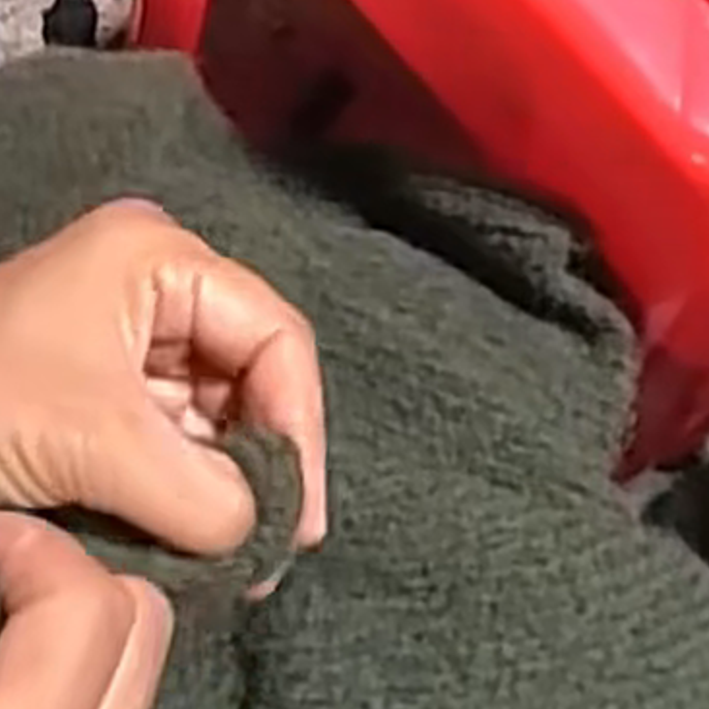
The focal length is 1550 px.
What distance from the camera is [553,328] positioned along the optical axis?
507 millimetres

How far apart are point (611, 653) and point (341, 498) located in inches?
3.94

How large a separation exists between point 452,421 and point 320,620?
0.070 metres

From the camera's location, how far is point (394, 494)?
1.411 feet

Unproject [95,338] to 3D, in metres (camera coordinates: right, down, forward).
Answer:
(-0.057, -0.004, 0.344)

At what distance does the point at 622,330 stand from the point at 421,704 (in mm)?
137

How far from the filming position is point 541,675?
45.8 centimetres

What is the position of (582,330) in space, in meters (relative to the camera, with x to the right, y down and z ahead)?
(0.074, -0.008, 0.506)

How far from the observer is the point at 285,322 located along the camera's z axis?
0.362 meters

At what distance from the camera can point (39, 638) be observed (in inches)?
11.83

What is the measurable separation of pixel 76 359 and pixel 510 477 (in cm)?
16.9

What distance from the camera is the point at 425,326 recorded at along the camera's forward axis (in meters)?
0.478

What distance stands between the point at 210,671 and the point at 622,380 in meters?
0.158

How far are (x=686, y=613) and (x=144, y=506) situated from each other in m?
0.211

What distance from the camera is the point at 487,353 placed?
49.6 centimetres

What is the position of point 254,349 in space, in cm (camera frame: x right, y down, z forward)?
(-2.3, -0.1, 36.1)

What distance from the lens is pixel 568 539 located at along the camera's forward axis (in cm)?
45.3

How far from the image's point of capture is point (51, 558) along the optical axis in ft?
1.027
